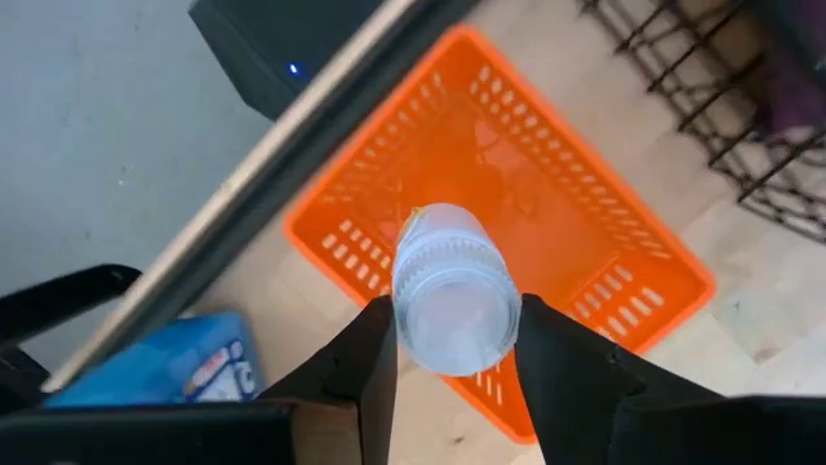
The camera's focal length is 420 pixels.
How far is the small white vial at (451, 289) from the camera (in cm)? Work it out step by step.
Real span ~ 3.1 cm
Endpoints: (392, 289), (518, 289)
Apparent span = 518 - 392 = 126 px
Depth = focal length * real span / apparent span = 420 * 3.1 / 126 = 10.3 cm
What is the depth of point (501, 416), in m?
0.193
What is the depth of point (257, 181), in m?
0.208
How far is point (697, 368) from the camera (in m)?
0.243
